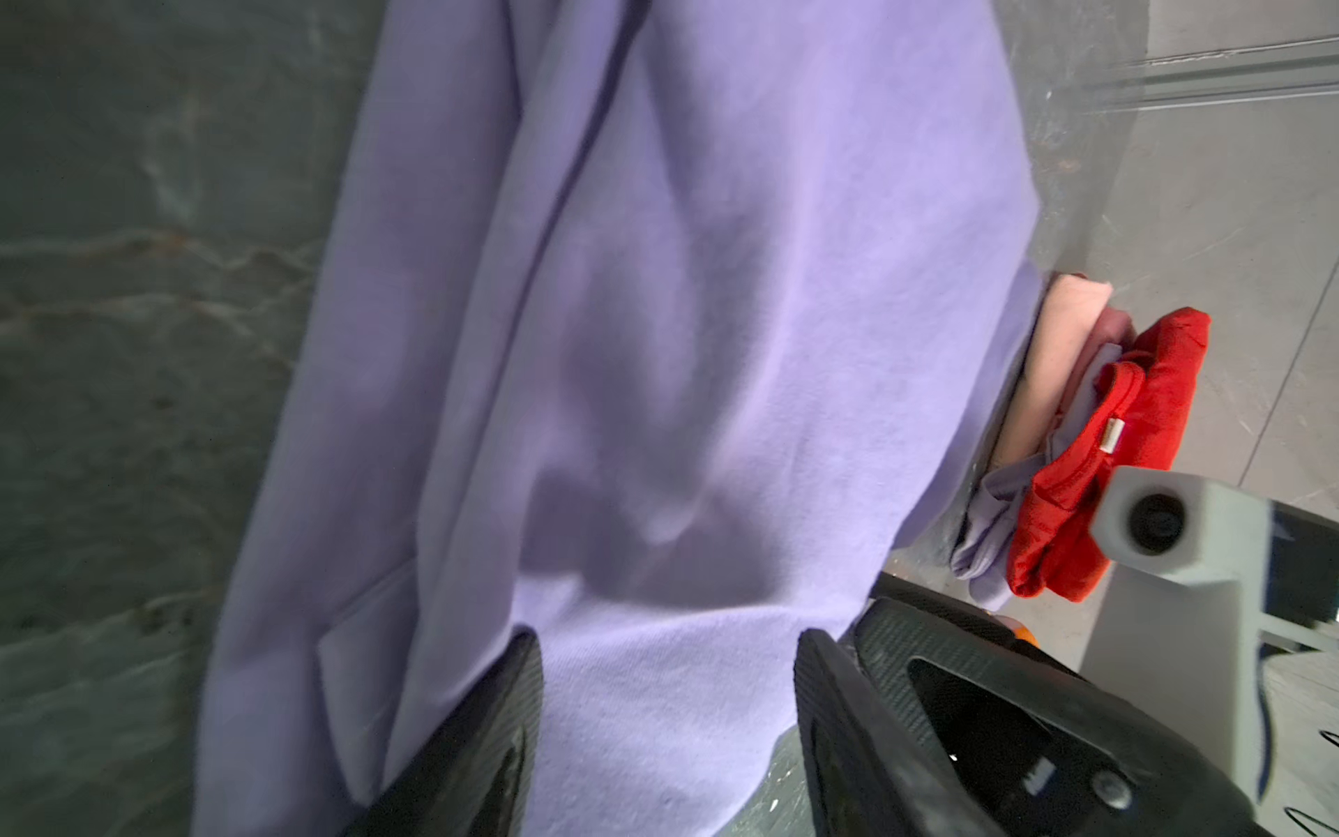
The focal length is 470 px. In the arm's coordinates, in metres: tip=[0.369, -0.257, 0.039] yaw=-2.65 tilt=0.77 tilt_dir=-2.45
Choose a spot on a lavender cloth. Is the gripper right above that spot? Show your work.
Lavender cloth: pixel (978, 559)
Spot straight below the gripper: (634, 644)
Offset right in the picture ≈ 0.393 m
Offset up in the picture ≈ -0.181 m, ignoring height (the point only appears above the landing spot because of the viewpoint)
Picture right, in the arm's axes = (cos(yaw), sin(yaw)) = (cos(-2.65), sin(-2.65)) = (-0.882, -0.472)
Picture up, in the arm's axes = (-sin(yaw), cos(yaw)) = (0.472, -0.882)
Move = offset right × picture right + offset up × picture up = 0.393 × (-0.882, -0.472) + (-0.181) × (0.472, -0.882) = (-0.432, -0.026) m
Target = tip + move = (0.369, -0.257) + (-0.432, -0.026) = (-0.063, -0.283) m
Distance to move = √((-0.432)² + (-0.026)²) = 0.433 m
Lined up (within 0.02 m)? 0.433 ≥ 0.02, so no
